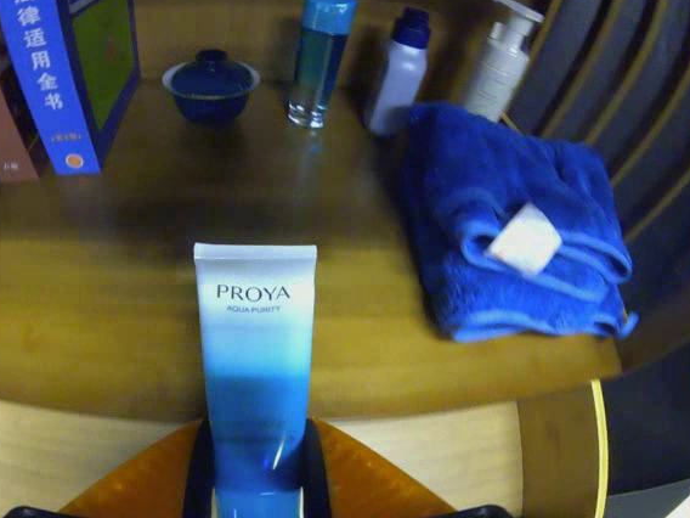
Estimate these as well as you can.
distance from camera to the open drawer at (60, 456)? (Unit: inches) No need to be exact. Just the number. 8
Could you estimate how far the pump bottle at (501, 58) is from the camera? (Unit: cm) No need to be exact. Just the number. 28
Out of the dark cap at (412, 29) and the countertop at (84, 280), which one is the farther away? dark cap
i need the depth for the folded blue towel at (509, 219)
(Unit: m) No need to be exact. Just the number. 0.21
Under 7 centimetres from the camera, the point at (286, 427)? No
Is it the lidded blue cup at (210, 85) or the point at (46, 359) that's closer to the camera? point at (46, 359)
